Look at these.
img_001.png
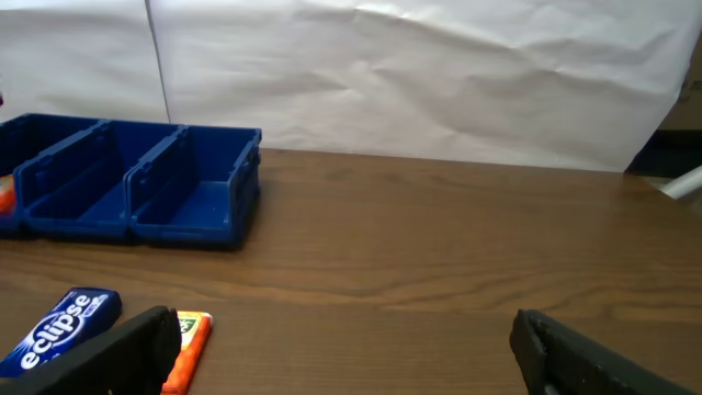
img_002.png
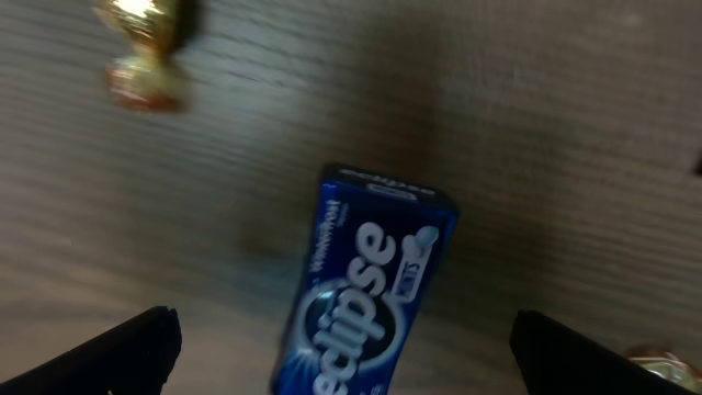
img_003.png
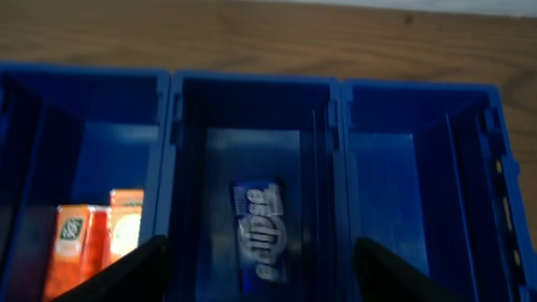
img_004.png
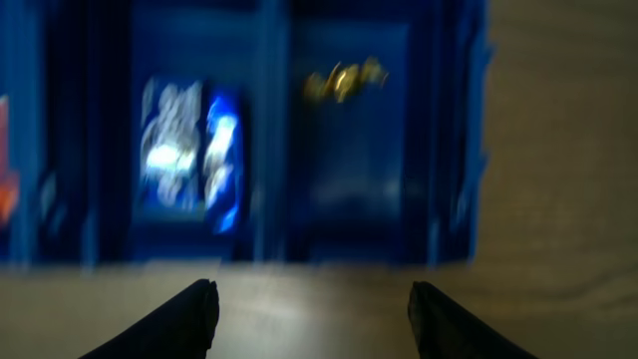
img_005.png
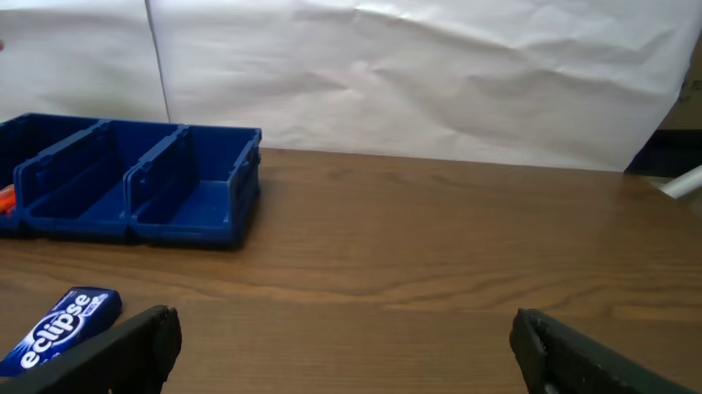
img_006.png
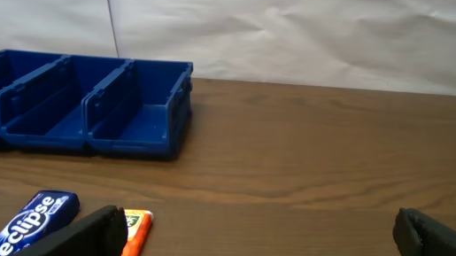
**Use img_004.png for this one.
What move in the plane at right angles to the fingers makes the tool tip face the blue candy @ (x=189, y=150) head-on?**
76 mm to the left and 1 mm up

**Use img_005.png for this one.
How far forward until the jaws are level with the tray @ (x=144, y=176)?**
approximately 250 mm

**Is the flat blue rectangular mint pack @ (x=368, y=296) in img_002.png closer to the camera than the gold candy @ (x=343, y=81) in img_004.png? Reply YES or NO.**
YES

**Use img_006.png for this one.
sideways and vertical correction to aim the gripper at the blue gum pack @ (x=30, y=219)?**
210 mm to the left and 125 mm down

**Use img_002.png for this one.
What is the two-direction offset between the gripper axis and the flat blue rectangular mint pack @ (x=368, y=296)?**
5 mm to the right and 5 mm up

